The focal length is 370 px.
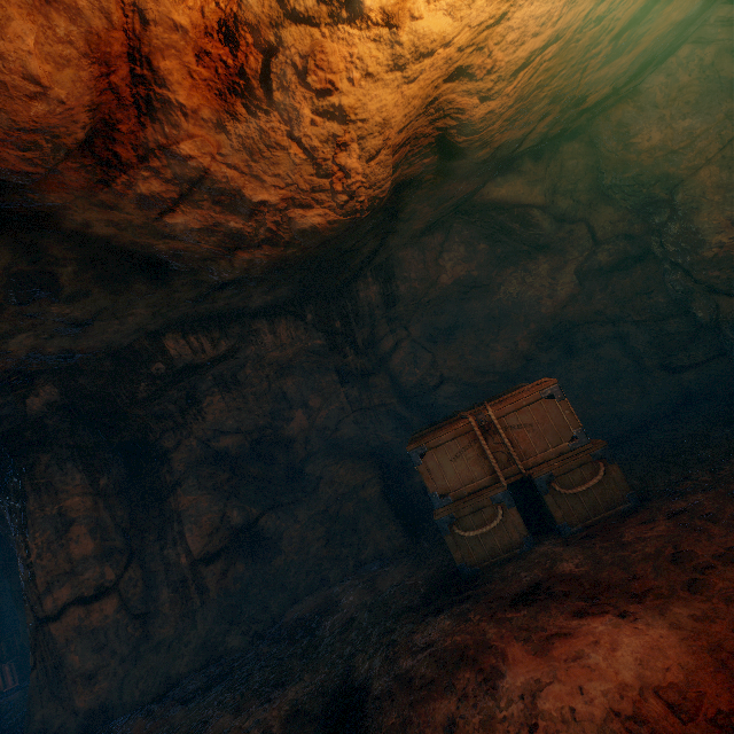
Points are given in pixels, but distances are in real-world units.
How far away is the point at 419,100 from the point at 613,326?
20.7 ft

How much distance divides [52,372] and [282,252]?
4.48m

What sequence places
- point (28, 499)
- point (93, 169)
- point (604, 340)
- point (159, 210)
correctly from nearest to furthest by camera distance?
point (93, 169) < point (159, 210) < point (28, 499) < point (604, 340)

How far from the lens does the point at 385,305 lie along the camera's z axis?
829cm

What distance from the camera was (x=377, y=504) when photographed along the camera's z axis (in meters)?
6.98

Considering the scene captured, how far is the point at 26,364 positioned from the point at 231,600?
16.5 ft

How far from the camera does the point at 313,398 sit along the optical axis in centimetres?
874

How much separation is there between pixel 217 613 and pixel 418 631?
416 centimetres

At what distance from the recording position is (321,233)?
4406mm

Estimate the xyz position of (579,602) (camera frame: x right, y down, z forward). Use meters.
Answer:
(1.78, 1.97, 3.07)

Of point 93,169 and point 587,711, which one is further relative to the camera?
point 93,169

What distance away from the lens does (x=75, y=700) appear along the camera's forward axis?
16.9ft

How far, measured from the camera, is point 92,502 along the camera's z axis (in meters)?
5.95

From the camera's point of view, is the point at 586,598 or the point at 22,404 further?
the point at 22,404

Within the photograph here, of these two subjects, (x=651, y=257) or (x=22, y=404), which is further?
(x=651, y=257)

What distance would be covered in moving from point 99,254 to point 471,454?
16.2 ft

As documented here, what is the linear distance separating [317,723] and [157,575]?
4241mm

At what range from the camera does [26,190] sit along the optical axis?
9.98 ft

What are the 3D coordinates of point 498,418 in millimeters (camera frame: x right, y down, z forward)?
(1637, 636, 4574)

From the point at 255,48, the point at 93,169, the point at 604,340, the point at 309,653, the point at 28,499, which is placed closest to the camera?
the point at 255,48

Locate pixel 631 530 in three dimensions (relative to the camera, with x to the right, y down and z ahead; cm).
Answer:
(279, 172, 387)

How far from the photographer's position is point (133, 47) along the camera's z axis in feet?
7.77

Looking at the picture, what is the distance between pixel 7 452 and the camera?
5914 mm
